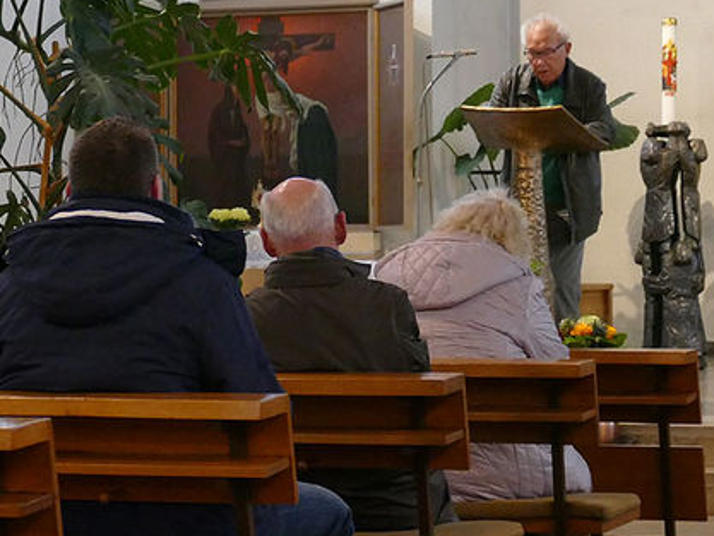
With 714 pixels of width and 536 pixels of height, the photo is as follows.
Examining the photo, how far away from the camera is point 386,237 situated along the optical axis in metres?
11.5

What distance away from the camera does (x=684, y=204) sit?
36.3 feet

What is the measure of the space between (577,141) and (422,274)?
270cm

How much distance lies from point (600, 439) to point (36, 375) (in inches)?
86.7

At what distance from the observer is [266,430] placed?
3319 millimetres

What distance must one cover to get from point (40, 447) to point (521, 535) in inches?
70.8

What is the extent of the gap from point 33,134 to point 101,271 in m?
8.25

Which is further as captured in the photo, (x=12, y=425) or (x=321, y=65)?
(x=321, y=65)

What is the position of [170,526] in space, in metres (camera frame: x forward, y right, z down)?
(3.54, -0.33, 0.45)

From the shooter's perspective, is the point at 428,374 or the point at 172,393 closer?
the point at 172,393

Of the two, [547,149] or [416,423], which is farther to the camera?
[547,149]

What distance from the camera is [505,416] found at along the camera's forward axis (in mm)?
4593

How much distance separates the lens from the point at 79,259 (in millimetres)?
3529

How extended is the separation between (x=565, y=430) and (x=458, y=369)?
29 cm

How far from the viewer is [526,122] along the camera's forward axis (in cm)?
740

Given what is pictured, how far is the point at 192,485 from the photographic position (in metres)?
3.44

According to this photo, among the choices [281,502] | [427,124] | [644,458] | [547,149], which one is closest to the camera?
[281,502]

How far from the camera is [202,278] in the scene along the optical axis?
353 centimetres

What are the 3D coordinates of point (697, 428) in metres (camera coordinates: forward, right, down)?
(7.27, 1.22, 0.58)

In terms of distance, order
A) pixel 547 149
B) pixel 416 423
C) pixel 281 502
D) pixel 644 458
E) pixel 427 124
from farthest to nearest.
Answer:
pixel 427 124, pixel 547 149, pixel 644 458, pixel 416 423, pixel 281 502

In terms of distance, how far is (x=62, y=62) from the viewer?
711 centimetres

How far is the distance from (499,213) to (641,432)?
285 cm

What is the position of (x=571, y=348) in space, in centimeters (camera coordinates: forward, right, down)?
(620, 66, 25)
